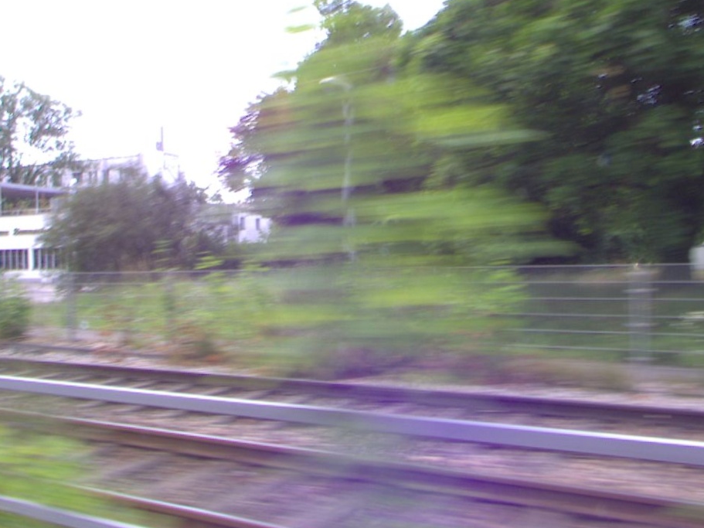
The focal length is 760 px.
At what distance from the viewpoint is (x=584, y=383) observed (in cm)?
907

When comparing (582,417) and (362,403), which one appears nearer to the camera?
(582,417)

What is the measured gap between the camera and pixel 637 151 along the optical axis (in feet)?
41.8

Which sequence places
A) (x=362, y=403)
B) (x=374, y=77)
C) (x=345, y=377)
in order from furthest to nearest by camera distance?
(x=345, y=377) > (x=362, y=403) > (x=374, y=77)

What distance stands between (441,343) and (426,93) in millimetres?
655

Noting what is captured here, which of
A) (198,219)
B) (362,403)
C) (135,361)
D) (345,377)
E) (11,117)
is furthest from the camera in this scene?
(11,117)

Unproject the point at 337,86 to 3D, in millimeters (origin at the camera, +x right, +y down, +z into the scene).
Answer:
(-40, -439, 1956)

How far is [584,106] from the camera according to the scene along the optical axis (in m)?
14.0

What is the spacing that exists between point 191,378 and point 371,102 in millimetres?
8584

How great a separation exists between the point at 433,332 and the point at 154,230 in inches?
807

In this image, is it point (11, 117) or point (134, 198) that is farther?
point (11, 117)

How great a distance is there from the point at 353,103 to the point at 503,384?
774cm

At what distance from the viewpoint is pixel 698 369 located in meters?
10.8

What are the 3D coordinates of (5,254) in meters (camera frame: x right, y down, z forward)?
(-26.33, -0.65, 56.32)

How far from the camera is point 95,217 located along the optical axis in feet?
70.7

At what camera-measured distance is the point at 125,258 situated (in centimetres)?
2406

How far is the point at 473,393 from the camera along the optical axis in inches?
360

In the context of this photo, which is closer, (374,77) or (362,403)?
(374,77)

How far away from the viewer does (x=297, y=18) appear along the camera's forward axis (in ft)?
6.40

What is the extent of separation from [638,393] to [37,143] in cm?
7614

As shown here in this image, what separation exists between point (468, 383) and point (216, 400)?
327 cm

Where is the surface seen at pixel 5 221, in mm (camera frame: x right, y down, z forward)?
(-26259, -3098, 56253)

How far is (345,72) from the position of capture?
194cm
